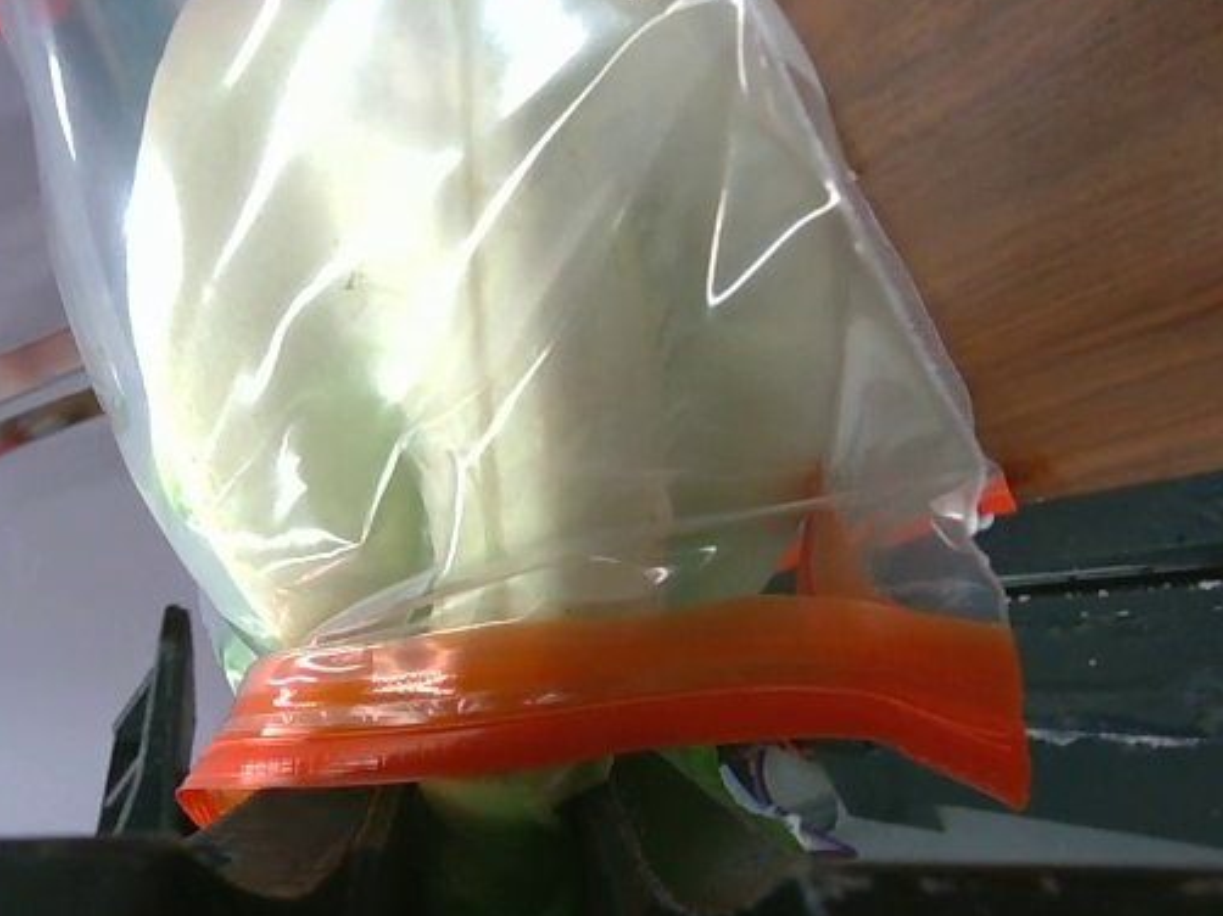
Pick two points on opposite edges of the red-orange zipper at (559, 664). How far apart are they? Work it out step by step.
Actual size ~ 8.6 cm
Edge pixels: (251, 671), (1014, 655)
Size in the image = sqrt((1014 - 251)**2 + (671 - 655)**2) = 763 px
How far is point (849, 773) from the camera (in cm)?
52.3
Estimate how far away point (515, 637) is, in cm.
9.6
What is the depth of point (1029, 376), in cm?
32.3
